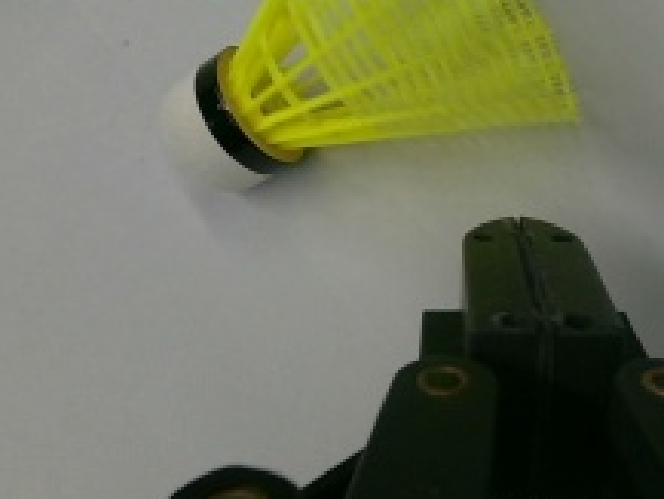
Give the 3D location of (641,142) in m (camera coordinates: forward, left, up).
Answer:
(0.127, -0.063, 0.022)

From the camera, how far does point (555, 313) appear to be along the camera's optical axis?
0.075 metres

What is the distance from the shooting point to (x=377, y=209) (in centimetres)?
14.2

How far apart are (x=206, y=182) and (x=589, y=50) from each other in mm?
91

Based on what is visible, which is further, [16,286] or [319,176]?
[16,286]

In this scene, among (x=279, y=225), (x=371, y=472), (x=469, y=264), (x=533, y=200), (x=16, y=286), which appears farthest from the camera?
(x=16, y=286)

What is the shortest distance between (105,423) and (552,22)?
130mm

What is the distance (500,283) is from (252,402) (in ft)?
0.236

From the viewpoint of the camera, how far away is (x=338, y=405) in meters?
0.132

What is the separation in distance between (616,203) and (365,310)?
55 millimetres

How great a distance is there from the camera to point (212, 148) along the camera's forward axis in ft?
0.480

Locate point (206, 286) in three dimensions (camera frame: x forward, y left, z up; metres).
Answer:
(0.153, 0.026, -0.008)

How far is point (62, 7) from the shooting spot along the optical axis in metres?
0.201

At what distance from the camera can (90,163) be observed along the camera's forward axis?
6.97 inches

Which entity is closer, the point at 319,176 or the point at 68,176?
the point at 319,176

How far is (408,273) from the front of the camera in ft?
0.445

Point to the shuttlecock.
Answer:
(393, 41)

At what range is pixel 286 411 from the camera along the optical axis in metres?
0.136
